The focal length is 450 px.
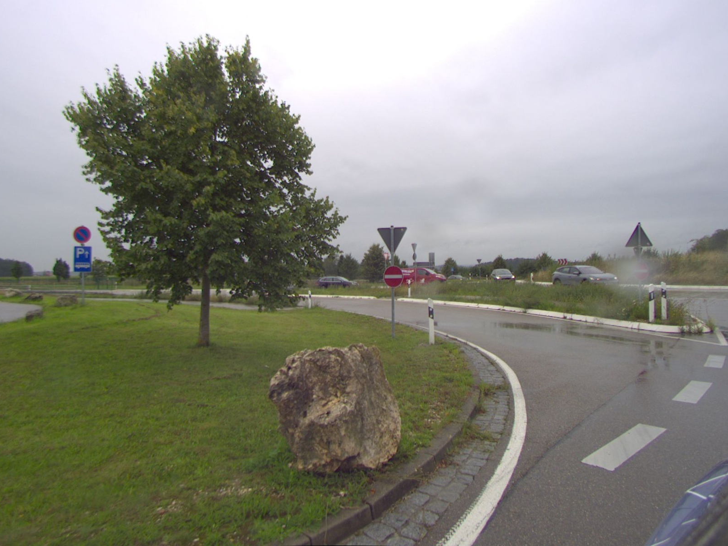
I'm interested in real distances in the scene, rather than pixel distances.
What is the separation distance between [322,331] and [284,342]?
9.91 feet

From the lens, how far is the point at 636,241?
15412 mm

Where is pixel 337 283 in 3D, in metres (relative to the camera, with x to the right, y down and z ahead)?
(-2.47, 0.89, 41.37)

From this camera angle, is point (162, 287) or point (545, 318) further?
point (545, 318)

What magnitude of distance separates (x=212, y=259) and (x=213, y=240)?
0.39 metres

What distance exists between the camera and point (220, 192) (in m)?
8.45

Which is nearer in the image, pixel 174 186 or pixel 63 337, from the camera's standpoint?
pixel 174 186

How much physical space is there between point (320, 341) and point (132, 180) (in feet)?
18.8

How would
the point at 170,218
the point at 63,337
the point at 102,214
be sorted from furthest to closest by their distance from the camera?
the point at 63,337 → the point at 102,214 → the point at 170,218

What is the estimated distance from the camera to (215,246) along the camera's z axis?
7.34 metres

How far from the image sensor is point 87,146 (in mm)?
7217

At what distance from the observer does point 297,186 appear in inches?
360

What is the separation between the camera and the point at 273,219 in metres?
7.87

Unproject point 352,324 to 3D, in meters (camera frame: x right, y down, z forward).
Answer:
(-0.43, 1.81, 16.58)

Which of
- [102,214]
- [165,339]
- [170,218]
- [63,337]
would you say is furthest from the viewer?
[165,339]

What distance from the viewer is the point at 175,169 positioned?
24.2 feet

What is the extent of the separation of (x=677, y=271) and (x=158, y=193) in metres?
35.7

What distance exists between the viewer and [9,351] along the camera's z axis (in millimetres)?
7001

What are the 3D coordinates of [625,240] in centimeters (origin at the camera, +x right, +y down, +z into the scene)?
(861, -105, 1545)

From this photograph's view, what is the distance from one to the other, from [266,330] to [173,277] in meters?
5.57

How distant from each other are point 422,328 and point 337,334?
278 cm

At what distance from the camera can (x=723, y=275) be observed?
1171 inches

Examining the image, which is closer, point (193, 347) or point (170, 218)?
point (170, 218)
